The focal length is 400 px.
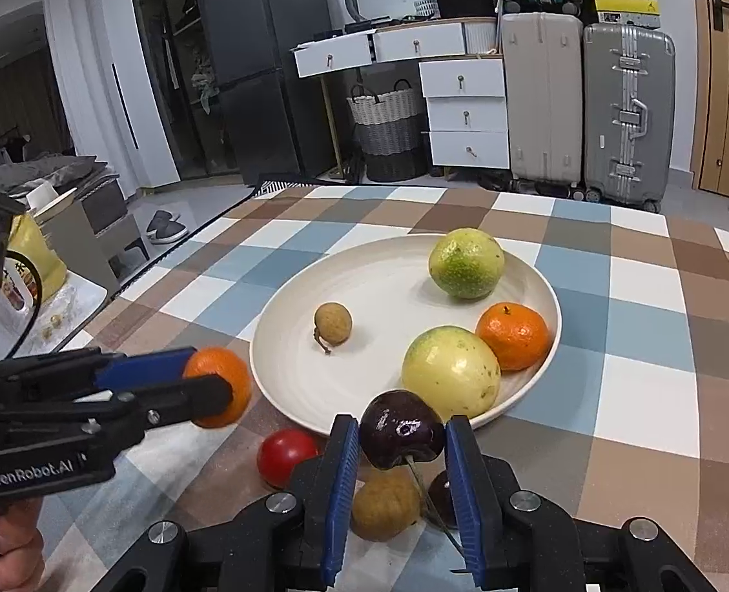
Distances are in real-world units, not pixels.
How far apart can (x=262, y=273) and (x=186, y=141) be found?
9.564 feet

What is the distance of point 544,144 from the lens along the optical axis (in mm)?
1458

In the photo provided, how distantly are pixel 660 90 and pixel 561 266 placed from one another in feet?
4.468

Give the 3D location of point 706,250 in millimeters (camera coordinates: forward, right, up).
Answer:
(295, 349, 57)

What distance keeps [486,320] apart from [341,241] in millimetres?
233

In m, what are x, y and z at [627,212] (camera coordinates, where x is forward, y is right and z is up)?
(0.375, 0.298, 0.103)

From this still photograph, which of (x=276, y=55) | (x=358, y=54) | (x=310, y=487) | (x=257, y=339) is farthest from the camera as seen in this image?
(x=276, y=55)

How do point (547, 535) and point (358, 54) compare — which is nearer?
point (547, 535)

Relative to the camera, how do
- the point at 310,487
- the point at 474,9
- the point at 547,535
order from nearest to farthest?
the point at 547,535 < the point at 310,487 < the point at 474,9

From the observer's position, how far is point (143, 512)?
0.188 m

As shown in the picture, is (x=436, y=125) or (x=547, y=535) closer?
(x=547, y=535)

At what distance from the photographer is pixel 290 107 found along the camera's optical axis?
1.922 meters

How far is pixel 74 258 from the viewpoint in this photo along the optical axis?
111.2cm

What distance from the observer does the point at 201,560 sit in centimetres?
6.2

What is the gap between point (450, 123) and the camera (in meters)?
1.638

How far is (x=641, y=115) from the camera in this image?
110.6cm

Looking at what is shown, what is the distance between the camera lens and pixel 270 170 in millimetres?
2274

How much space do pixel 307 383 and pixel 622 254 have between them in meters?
0.299

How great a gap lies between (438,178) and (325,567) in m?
1.964

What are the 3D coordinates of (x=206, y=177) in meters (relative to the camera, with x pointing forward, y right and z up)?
(2.840, -1.239, 0.941)

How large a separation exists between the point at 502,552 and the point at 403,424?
56mm

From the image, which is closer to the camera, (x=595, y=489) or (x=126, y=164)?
(x=595, y=489)

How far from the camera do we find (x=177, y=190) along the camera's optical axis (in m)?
2.991
